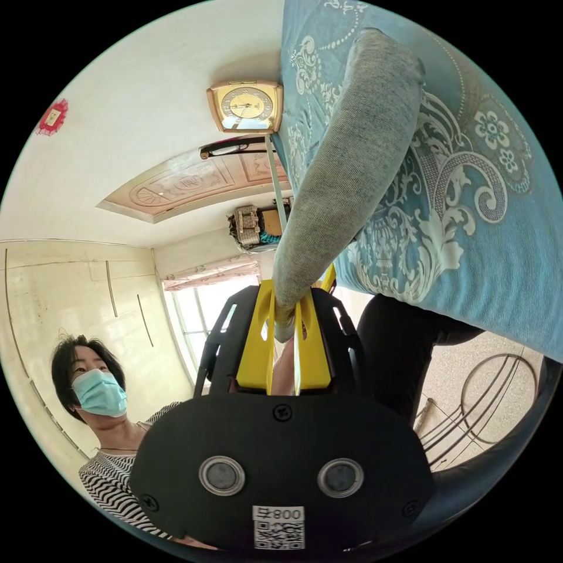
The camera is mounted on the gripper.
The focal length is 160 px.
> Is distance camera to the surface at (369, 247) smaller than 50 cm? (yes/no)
Yes.
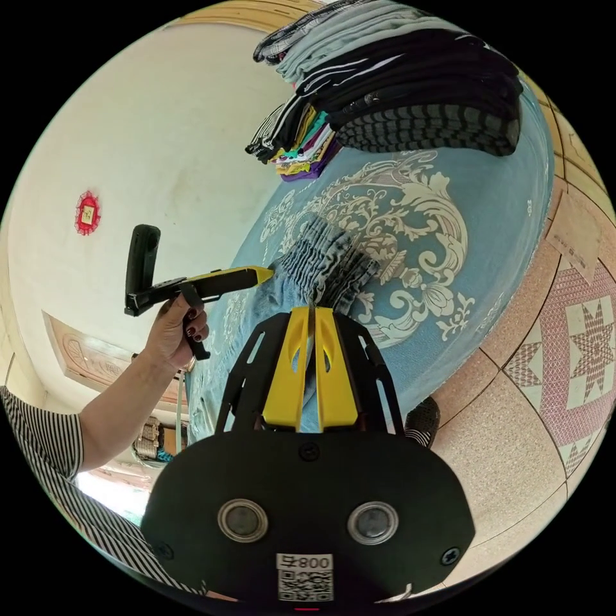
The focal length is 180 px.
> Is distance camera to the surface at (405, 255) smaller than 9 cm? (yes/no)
No.
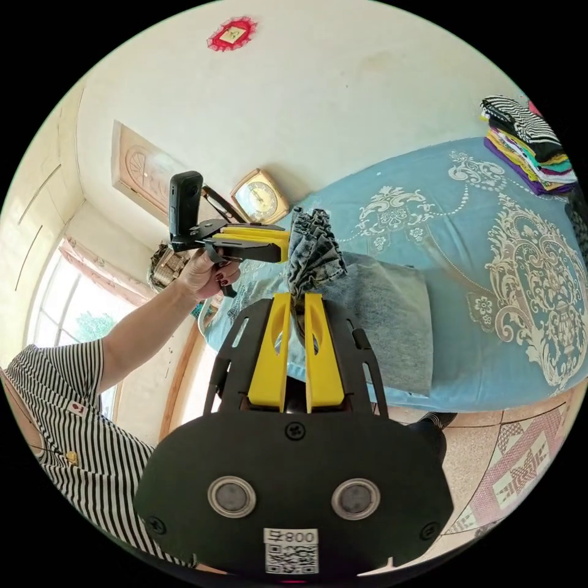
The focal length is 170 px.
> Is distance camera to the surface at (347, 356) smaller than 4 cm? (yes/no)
No.
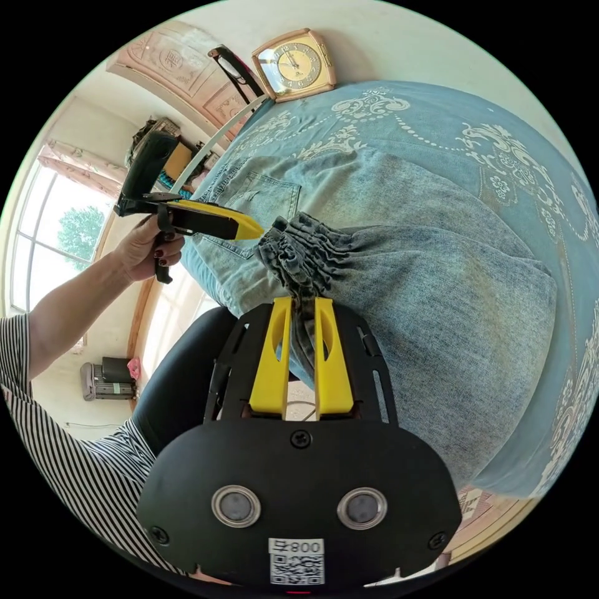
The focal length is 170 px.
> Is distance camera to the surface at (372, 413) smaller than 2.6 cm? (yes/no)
No.
